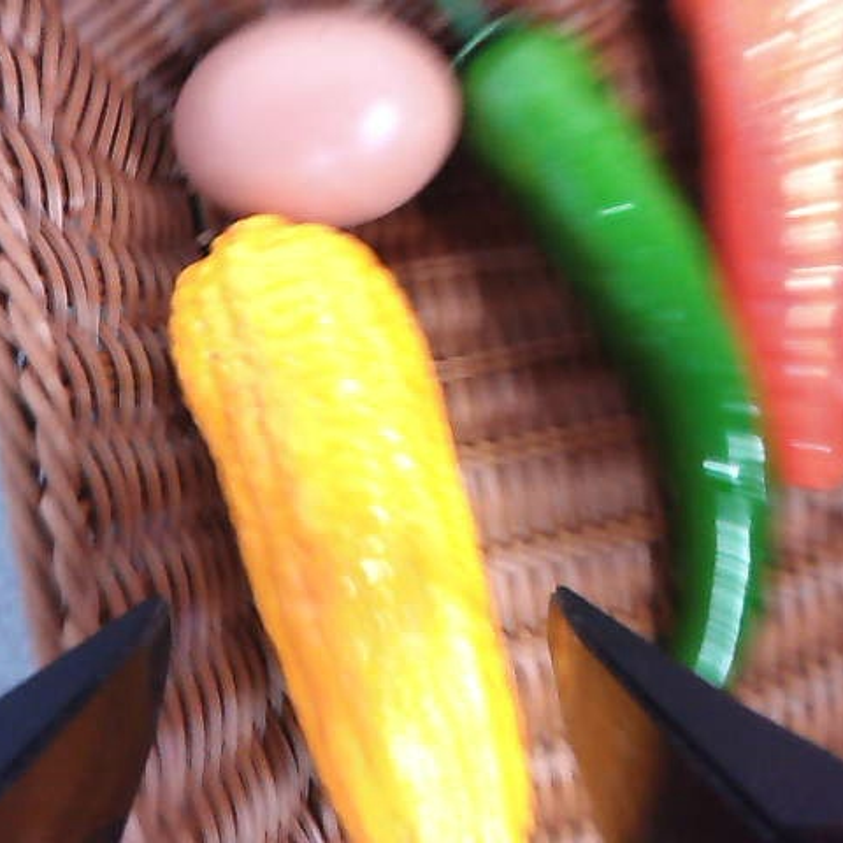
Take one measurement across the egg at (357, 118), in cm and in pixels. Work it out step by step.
Actual size ≈ 6.0 cm
Edge pixels: (178, 97), (459, 130)
Apparent size = √((459 - 178)² + (130 - 97)²) = 283 px
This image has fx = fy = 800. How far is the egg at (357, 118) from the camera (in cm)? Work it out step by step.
Distance from the camera = focal length × actual size / apparent size = 800 × 6.0 / 283 = 17.0 cm
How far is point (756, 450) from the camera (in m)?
0.16
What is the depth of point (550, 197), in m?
0.17
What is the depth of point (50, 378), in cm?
14.0
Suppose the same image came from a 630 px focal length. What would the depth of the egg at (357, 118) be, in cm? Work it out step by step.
Distance from the camera = focal length × actual size / apparent size = 630 × 6.0 / 283 = 13.4 cm
